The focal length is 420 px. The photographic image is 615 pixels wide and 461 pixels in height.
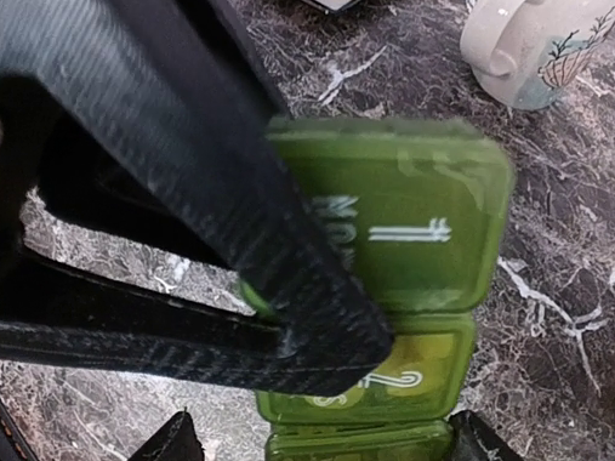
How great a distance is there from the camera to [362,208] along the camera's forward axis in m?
0.056

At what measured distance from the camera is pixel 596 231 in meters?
0.232

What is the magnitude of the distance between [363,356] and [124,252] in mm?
251

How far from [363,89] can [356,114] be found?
22 millimetres

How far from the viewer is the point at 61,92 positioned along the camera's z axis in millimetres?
32

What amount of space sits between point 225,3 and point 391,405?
8.6 cm

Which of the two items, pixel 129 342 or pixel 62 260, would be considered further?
pixel 62 260

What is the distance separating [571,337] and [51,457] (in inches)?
14.53

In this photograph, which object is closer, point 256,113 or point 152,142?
point 152,142

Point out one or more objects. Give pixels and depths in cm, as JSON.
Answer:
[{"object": "green pill box", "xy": [413, 235], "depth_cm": 5.8}]

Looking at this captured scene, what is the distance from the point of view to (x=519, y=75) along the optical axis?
226mm

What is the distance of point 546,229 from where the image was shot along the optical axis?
0.779 feet

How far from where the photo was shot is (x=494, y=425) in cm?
21.1

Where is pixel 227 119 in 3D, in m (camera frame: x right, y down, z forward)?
(-0.008, -0.012, 0.042)

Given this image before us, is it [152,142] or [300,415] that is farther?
[300,415]

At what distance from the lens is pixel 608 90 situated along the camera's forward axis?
257 mm

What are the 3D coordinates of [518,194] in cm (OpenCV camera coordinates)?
(13.7, -2.3, 24.6)

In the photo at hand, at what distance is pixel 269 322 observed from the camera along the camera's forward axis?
0.062m
